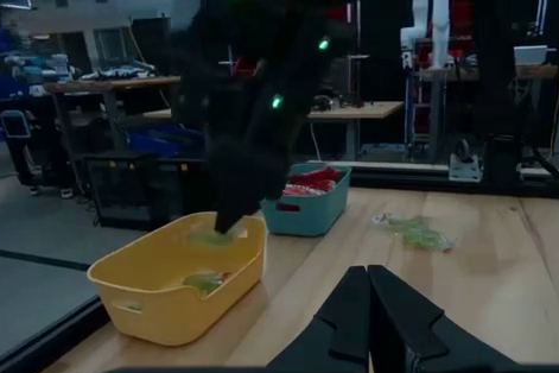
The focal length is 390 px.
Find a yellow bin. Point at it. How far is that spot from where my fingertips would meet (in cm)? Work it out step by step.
Where the fingertips would meet: at (361, 284), depth ≈ 11.0 cm
Yellow bin: at (160, 310), depth ≈ 28.7 cm
Forward = object depth − fingertip depth = 28.7 − 11.0 = 17.7 cm
Right of the fingertips ≈ -13.4 cm
Down from the fingertips ≈ 5.1 cm
Total distance = √(forward² + right² + down²) = √(17.7² + (-13.4)² + 5.1²) = 22.8 cm
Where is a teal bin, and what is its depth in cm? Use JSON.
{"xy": [300, 215], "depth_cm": 48.3}
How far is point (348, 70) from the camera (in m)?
3.082
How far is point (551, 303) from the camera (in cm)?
34.2
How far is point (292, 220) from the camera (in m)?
0.489
